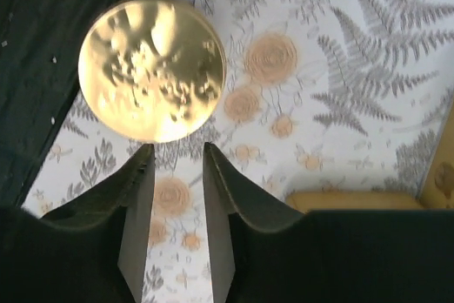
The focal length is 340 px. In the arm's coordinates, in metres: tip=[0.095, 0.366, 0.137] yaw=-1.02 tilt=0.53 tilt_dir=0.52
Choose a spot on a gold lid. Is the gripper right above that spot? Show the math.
Gold lid: at (151, 68)
Where the gripper would land: (178, 112)
Offset right in the picture ≈ -0.015 m
Offset up in the picture ≈ 0.026 m
Picture right, in the arm's axes = (cos(yaw), sin(yaw)) = (cos(-1.02), sin(-1.02)) = (0.523, -0.852)
Picture up, in the arm's axes = (-sin(yaw), cos(yaw)) = (0.852, 0.523)
Move = offset right · picture right + offset up · picture up = -0.015 · (0.523, -0.852) + 0.026 · (0.852, 0.523) = (0.014, 0.026) m
New position = tip + move = (0.095, 0.366) + (0.014, 0.026) = (0.109, 0.392) m
Distance to move = √(0.014² + 0.026²) = 0.030 m
Lined up (within 0.02 m)? 0.030 ≥ 0.02, so no
